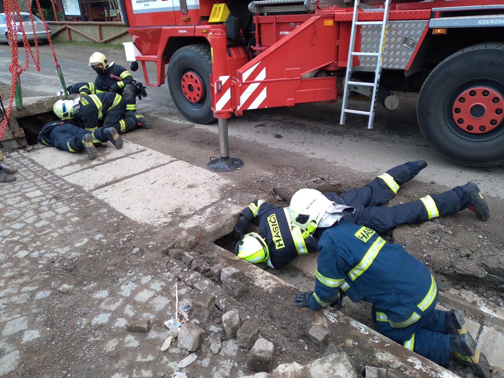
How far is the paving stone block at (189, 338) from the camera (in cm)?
217.0
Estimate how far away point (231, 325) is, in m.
2.211
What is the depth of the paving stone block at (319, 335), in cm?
217.8
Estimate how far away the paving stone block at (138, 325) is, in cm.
230.9
